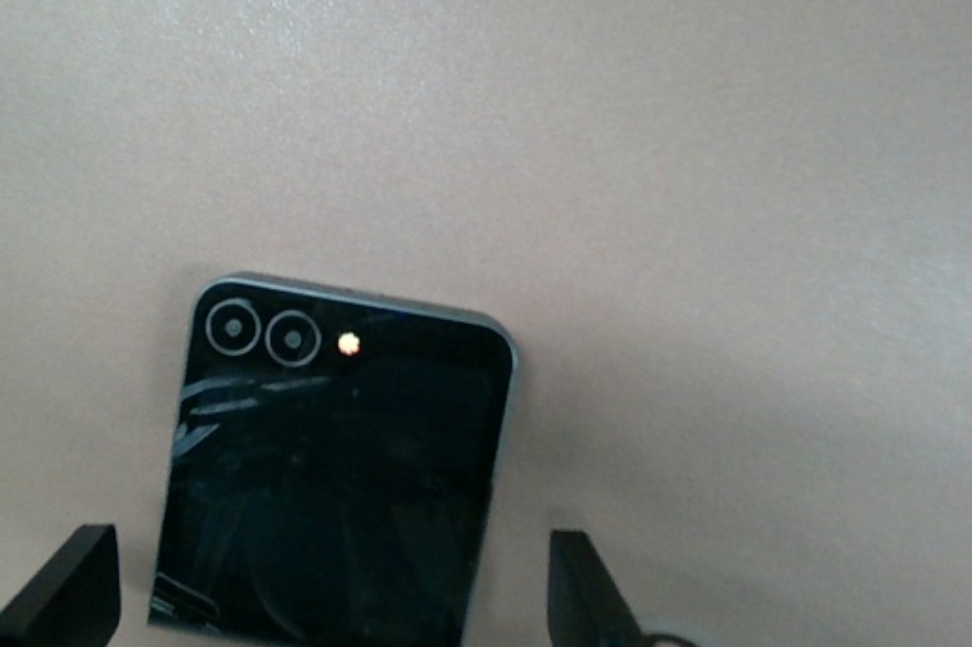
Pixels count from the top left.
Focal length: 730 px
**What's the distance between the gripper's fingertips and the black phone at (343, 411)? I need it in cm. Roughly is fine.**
3 cm

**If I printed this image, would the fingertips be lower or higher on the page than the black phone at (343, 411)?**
lower

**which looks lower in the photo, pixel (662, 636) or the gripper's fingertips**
pixel (662, 636)

